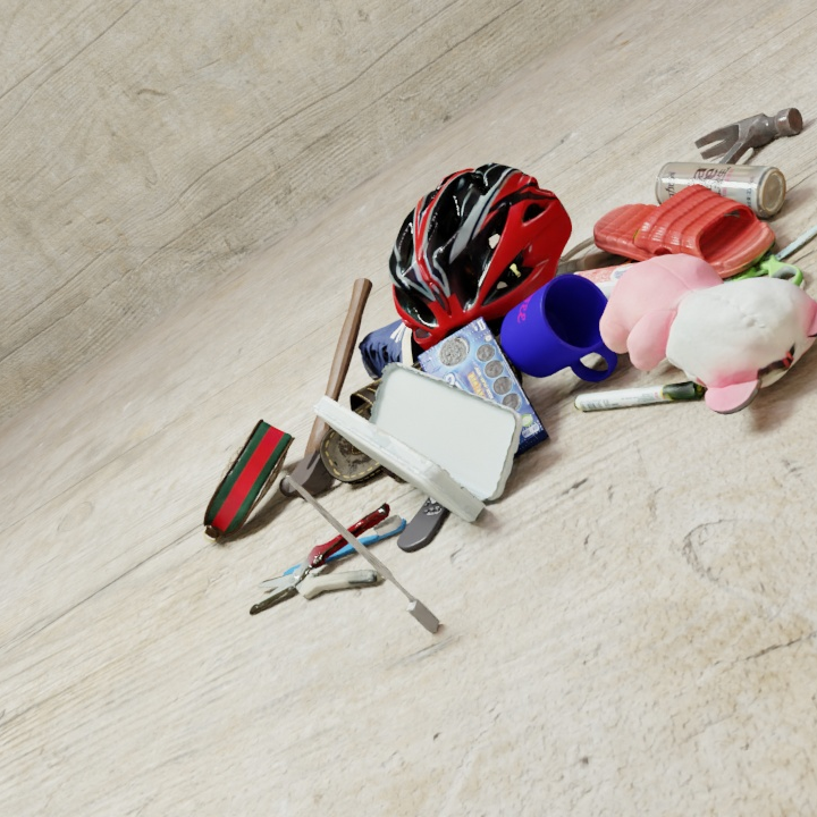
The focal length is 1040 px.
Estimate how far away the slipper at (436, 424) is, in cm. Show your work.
Opposite edges: (371, 401), (515, 461)
True size across the line of sight ≈ 16.9 cm
Size in pixels = sqrt((515 - 371)^2 + (461 - 401)^2) = 156 px
Distance from the camera = focal length * true size / size in pixels = 1040 * 16.9 / 156 = 112.7 cm
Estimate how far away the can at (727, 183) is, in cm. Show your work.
Opposite edges: (657, 176), (785, 195)
True size across the line of sight ≈ 14.2 cm
Size in pixels = sqrt((785 - 657)^2 + (195 - 176)^2) = 129 px
Distance from the camera = focal length * true size / size in pixels = 1040 * 14.2 / 129 = 114.5 cm
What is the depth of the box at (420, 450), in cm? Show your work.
Opposite edges: (321, 398), (483, 507)
True size across the line of sight ≈ 19.0 cm
Size in pixels = sqrt((483 - 321)^2 + (507 - 398)^2) = 195 px
Distance from the camera = focal length * true size / size in pixels = 1040 * 19.0 / 195 = 101.3 cm
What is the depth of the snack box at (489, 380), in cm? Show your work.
Opposite edges: (448, 335), (520, 453)
True size across the line of sight ≈ 13.8 cm
Size in pixels = sqrt((520 - 448)^2 + (453 - 335)^2) = 138 px
Distance from the camera = focal length * true size / size in pixels = 1040 * 13.8 / 138 = 104.0 cm
